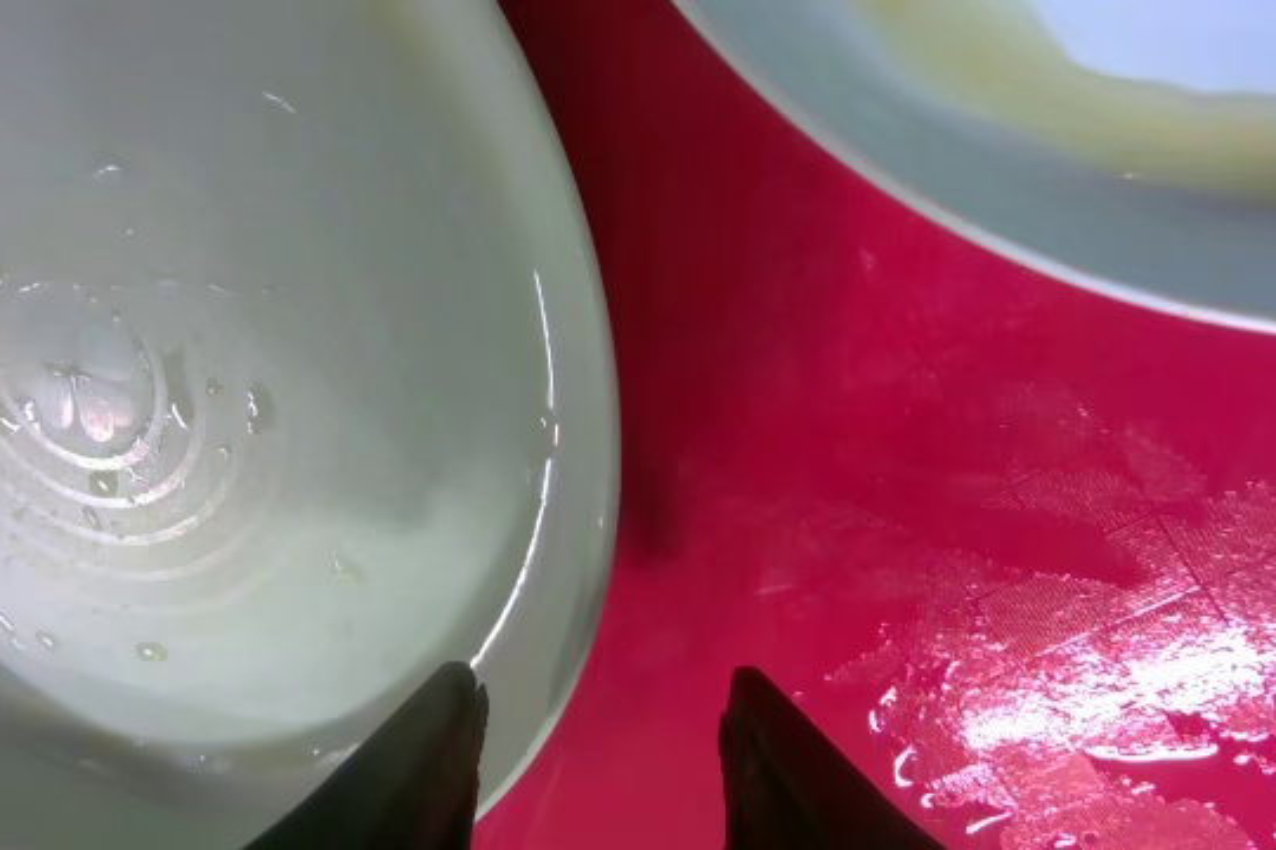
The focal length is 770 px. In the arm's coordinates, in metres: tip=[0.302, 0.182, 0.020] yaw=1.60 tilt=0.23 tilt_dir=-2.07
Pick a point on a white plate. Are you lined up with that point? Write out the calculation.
White plate: pixel (268, 508)
Going straight down, the gripper lands at: (629, 596)
Gap right in the image ≈ -0.053 m
Gap up in the image ≈ 0.015 m
Image right, in the arm's axes = (cos(yaw), sin(yaw)) = (cos(1.60), sin(1.60)) = (-0.029, 1.000)
Image up, in the arm's axes = (-sin(yaw), cos(yaw)) = (-1.000, -0.029)
Move = gap right * image right + gap up * image up = -0.053 * (-0.029, 1.000) + 0.015 * (-1.000, -0.029) = (-0.013, -0.053) m
Goal = tip + move = (0.302, 0.182) + (-0.013, -0.053) = (0.289, 0.129) m
Distance to move = sqrt((-0.013)^2 + (-0.053)^2) = 0.055 m
Lined up (within 0.02 m)? 0.055 >= 0.02, so no
